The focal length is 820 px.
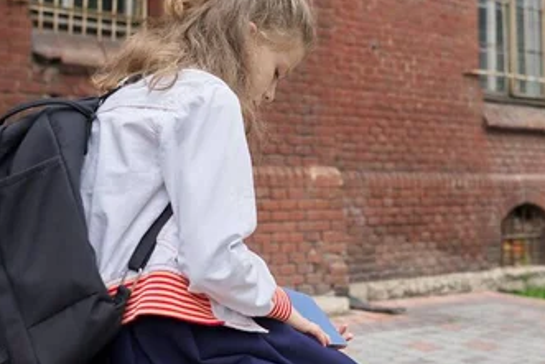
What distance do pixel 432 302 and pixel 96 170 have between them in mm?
6199

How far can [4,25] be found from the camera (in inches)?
219

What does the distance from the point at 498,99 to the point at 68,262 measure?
25.5 feet

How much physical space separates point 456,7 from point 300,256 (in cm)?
332

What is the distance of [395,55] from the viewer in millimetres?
7640

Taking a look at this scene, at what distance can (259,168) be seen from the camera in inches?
253

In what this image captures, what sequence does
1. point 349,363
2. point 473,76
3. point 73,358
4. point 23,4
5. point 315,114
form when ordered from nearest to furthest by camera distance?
point 73,358 → point 349,363 → point 23,4 → point 315,114 → point 473,76

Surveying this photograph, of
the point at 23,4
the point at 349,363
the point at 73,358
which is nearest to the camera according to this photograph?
the point at 73,358

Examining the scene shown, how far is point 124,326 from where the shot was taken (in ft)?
5.40

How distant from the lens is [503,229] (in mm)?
8766

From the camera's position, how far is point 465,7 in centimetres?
826

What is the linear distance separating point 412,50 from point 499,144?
159 cm

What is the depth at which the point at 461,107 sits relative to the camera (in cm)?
822

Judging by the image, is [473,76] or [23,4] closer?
[23,4]

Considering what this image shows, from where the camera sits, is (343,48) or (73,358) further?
(343,48)

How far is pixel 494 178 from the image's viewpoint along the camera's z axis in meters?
8.43

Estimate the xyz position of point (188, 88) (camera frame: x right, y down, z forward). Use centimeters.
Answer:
(-17, -19, 170)

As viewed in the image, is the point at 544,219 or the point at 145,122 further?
the point at 544,219

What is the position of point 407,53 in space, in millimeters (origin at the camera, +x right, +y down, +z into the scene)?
(1297, -1236, 7738)

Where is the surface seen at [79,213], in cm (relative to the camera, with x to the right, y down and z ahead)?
(-36, 6, 158)

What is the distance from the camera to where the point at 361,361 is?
203 inches

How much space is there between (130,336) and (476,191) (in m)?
7.01

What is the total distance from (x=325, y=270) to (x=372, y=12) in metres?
2.48
